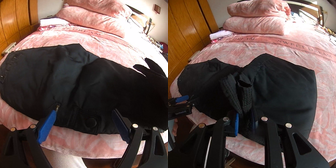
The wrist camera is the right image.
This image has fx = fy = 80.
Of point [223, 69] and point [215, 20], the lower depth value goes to point [223, 69].
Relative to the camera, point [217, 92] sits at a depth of 0.24 metres.
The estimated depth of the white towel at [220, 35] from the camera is 0.66 metres.
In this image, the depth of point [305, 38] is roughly 0.47 metres.
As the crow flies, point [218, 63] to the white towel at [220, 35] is 0.56 metres.
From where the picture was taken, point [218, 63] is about 0.33 metres away.
